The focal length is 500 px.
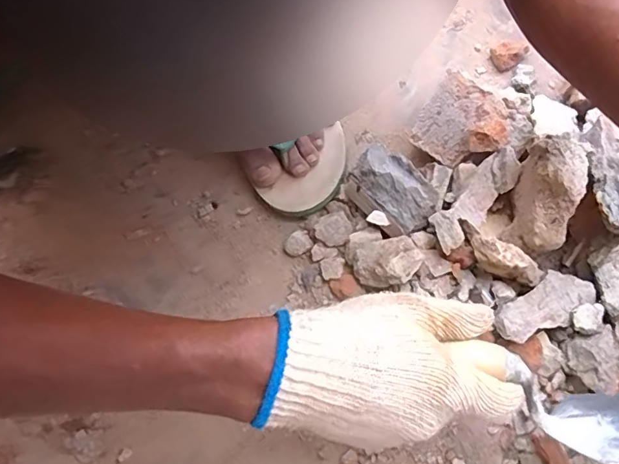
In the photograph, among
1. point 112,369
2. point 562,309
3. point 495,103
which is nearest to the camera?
point 112,369

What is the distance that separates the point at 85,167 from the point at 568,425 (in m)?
0.521

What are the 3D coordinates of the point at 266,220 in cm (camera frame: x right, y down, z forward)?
(-4.1, -1.4, 54.7)

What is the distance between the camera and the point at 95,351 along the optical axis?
0.923ft

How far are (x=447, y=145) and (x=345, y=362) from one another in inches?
12.13

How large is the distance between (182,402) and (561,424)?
23.2 cm

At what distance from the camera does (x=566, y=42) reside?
1.020ft

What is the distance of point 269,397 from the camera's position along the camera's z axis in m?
0.280

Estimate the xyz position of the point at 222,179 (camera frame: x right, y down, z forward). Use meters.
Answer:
(-0.088, -0.057, 0.562)

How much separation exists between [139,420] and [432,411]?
32.4 centimetres

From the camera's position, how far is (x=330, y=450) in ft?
1.575

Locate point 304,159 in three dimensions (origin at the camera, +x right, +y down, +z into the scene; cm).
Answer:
(-0.2, -7.6, 53.1)

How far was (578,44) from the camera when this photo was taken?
0.992 feet

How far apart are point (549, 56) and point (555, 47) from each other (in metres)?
0.014

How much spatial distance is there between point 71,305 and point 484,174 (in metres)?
0.358

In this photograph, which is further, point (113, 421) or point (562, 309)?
point (113, 421)

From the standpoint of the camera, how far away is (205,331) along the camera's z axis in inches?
11.12

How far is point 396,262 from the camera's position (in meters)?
0.457

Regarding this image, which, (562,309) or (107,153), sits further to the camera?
(107,153)

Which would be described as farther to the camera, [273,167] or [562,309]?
[273,167]

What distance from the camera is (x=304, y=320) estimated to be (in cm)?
29.0

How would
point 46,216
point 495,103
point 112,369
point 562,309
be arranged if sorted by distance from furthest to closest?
1. point 46,216
2. point 495,103
3. point 562,309
4. point 112,369

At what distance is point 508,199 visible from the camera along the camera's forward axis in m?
0.488
